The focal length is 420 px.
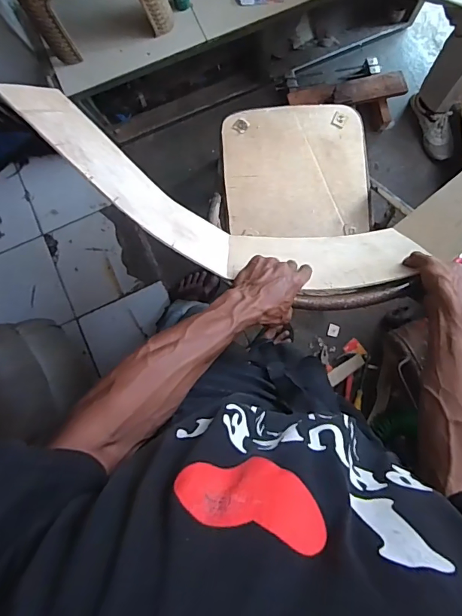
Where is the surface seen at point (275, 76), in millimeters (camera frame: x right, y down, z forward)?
(152, -801, 1305)

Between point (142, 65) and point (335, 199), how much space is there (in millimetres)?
616

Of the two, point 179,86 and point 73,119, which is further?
point 179,86

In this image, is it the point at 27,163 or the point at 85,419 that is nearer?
the point at 85,419

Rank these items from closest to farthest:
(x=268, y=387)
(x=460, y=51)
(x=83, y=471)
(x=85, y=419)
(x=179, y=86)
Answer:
(x=83, y=471) < (x=85, y=419) < (x=268, y=387) < (x=460, y=51) < (x=179, y=86)

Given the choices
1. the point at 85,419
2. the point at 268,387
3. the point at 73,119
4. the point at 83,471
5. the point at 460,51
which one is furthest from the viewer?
the point at 460,51

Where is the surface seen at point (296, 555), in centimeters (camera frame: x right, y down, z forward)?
(3.8, 12.6, 26.1)

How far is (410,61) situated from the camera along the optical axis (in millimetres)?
1305

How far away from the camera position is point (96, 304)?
4.558 ft

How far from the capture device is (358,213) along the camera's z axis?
3.179ft

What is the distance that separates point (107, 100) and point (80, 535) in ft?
4.106

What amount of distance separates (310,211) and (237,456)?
73.7cm

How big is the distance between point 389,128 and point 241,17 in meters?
0.623

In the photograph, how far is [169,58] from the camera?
1029 mm

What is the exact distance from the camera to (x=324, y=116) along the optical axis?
964 mm

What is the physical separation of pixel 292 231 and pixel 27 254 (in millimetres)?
869

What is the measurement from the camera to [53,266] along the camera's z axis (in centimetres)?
138.7

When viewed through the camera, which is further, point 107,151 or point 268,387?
point 107,151

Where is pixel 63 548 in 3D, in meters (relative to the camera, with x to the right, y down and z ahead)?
(-0.080, 0.111, 0.250)

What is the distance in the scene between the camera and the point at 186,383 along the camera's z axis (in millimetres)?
494

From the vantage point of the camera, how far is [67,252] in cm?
139.1

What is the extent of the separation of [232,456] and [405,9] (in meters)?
1.541

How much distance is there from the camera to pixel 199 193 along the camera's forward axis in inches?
55.95
